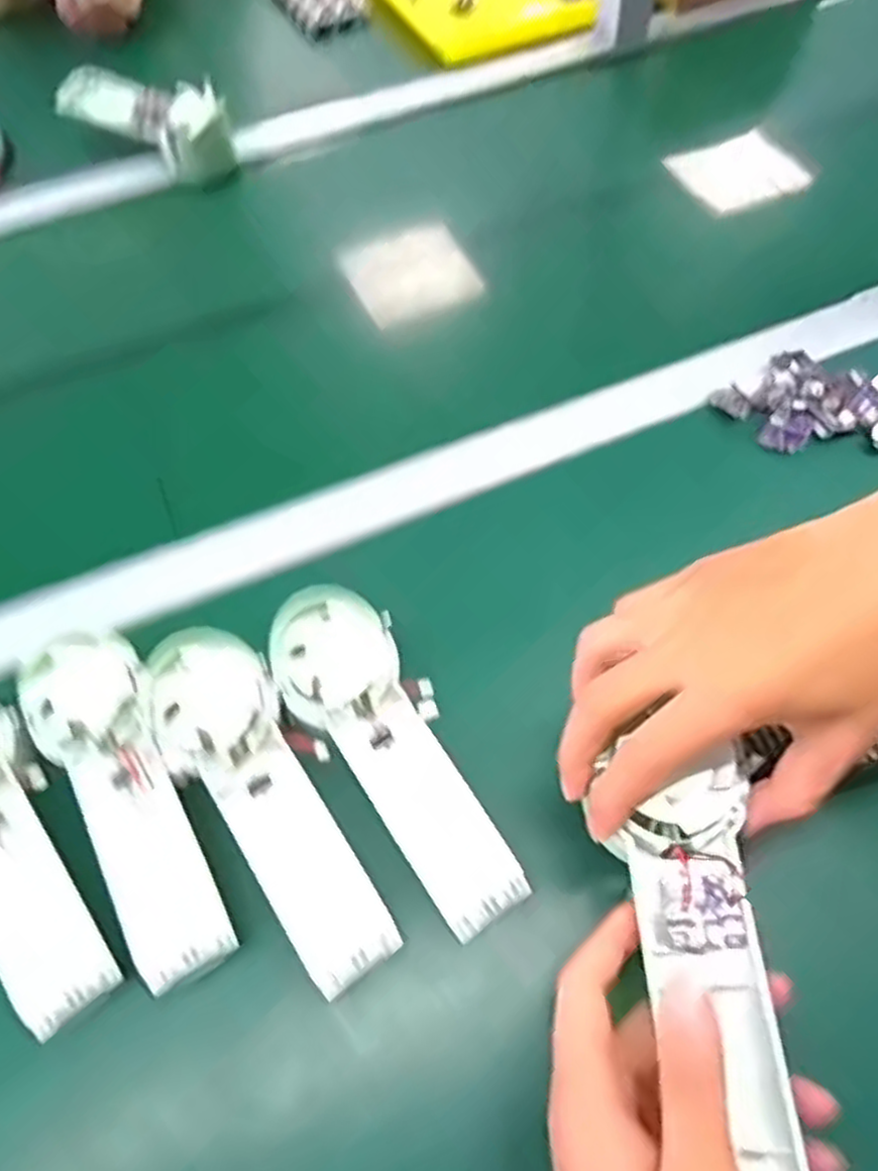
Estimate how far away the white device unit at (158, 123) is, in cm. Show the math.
Endpoints: (56, 112), (231, 136)
Actual size ≈ 16.1 cm
Size in pixels = sqrt((231 - 56)^2 + (136 - 112)^2) = 177 px
Focal length ≈ 770 px
Distance = focal length * actual size / size in pixels = 770 * 16.1 / 177 = 70.0 cm
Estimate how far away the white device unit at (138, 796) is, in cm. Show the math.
Endpoints: (63, 638), (183, 979)
Actual size ≈ 17.6 cm
Size in pixels = sqrt((183 - 63)^2 + (979 - 638)^2) = 361 px
Distance = focal length * actual size / size in pixels = 770 * 17.6 / 361 = 37.5 cm
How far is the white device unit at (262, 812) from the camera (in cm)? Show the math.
Endpoints: (174, 633), (351, 985)
Actual size ≈ 19.2 cm
Size in pixels = sqrt((351 - 174)^2 + (985 - 633)^2) = 394 px
Distance = focal length * actual size / size in pixels = 770 * 19.2 / 394 = 37.5 cm
